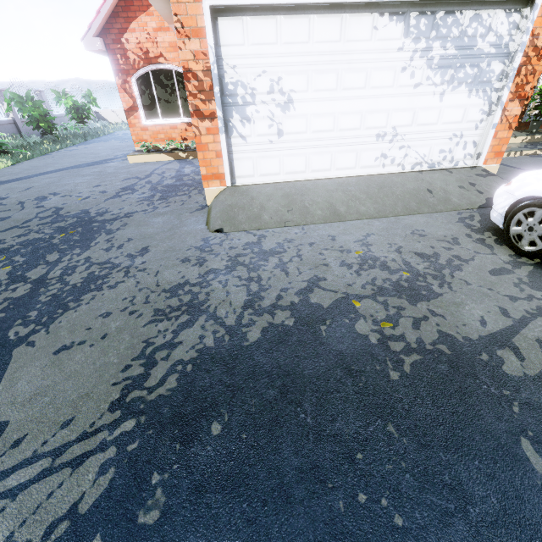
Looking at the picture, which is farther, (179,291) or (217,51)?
(217,51)

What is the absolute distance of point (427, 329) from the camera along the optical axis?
7.73 feet

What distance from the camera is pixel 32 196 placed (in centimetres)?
629

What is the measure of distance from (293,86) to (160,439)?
506cm

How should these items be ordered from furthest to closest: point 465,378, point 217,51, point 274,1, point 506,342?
point 217,51
point 274,1
point 506,342
point 465,378

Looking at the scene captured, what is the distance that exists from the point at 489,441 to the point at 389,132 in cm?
506

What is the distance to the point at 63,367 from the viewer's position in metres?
2.19

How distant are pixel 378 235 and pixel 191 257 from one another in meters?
2.63

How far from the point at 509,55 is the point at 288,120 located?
392cm

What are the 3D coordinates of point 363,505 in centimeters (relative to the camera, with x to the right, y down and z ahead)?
(47, 119, 138)

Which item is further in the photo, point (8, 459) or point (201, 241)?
point (201, 241)

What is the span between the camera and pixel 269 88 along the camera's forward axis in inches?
175

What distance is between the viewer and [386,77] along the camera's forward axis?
457 centimetres

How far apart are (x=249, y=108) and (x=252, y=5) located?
49.9 inches

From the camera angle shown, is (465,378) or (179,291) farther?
(179,291)

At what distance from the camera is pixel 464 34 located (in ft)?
14.4

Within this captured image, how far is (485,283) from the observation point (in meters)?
2.86

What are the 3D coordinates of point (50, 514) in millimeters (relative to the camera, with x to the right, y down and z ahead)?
(-1143, 1262, 1404)

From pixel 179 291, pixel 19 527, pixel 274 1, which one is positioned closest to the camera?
pixel 19 527

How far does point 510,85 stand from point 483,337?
17.0 ft

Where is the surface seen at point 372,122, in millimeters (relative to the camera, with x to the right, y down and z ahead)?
(1837, -2697, 4918)

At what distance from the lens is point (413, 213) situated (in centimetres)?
448

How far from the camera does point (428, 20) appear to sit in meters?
4.23
